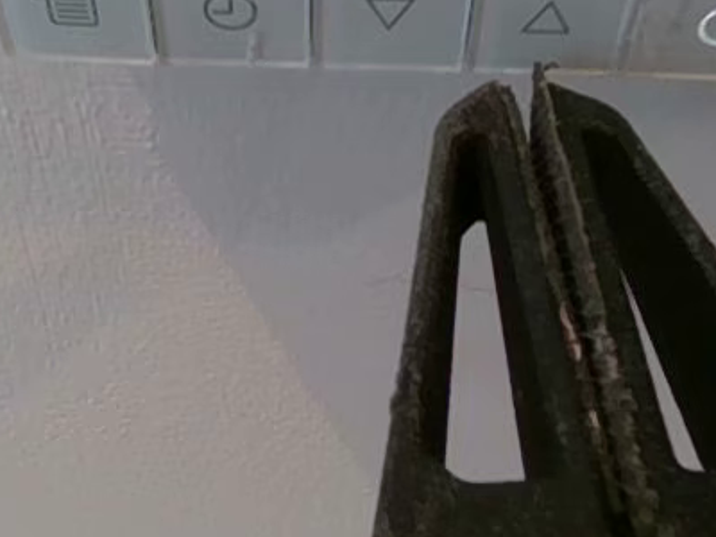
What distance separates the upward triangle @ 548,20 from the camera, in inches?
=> Around 4.4 in.
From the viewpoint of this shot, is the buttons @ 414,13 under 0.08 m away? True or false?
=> False.
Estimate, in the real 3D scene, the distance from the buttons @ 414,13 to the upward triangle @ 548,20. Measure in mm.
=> Somewhere around 13 mm.
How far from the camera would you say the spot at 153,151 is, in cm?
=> Depth: 15.6 cm.
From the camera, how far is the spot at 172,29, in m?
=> Roughly 0.112 m.
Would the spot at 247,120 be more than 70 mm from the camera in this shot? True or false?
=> True.
